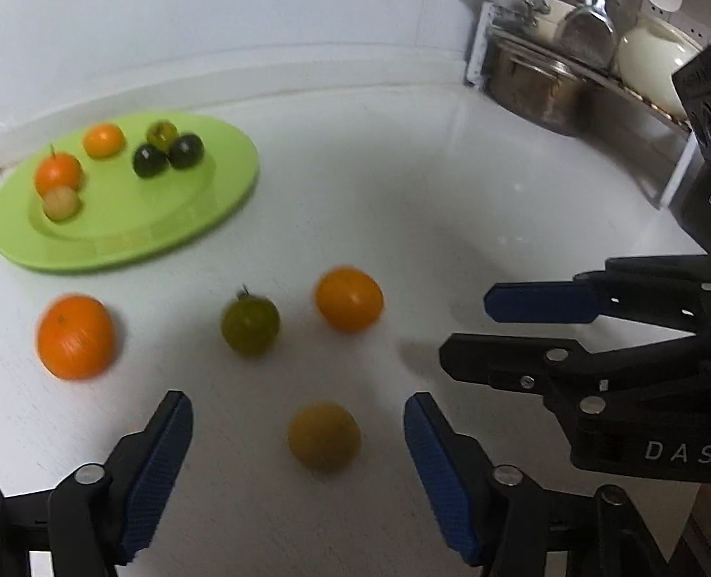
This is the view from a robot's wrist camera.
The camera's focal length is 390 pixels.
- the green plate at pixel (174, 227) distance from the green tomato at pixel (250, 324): 0.09 metres.
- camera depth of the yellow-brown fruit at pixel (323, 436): 0.14 metres.
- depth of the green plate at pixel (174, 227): 0.22 metres.
